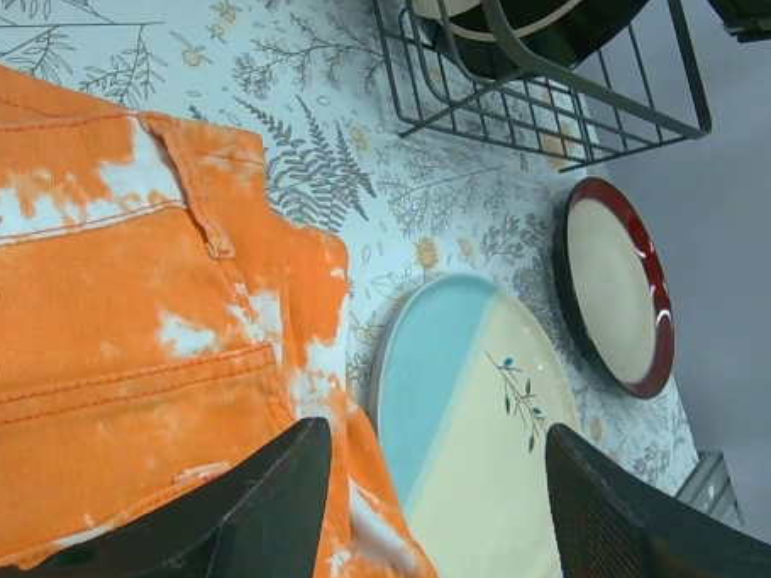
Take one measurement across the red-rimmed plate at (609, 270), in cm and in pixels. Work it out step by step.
Real size ≈ 19.8 cm
Edge pixels: (584, 181), (639, 398)
Size in the image = √((639 - 584)² + (398 - 181)²) = 224 px
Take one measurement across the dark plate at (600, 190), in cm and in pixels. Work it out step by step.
Real size ≈ 19.8 cm
Edge pixels: (584, 181), (639, 398)
Size in the image = √((639 - 584)² + (398 - 181)²) = 224 px
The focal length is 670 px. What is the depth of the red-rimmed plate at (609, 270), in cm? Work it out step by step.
Distance from the camera = focal length · real size / size in the image = 670 · 19.8 / 224 = 59.2 cm
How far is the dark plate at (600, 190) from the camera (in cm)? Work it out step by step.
Distance from the camera = focal length · real size / size in the image = 670 · 19.8 / 224 = 59.2 cm
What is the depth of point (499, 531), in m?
0.409
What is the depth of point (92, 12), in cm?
28.2
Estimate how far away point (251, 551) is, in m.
0.094
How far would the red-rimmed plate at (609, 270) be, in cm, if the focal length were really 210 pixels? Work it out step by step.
Distance from the camera = focal length · real size / size in the image = 210 · 19.8 / 224 = 18.6 cm
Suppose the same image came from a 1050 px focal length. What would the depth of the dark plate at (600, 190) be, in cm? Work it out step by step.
Distance from the camera = focal length · real size / size in the image = 1050 · 19.8 / 224 = 92.8 cm
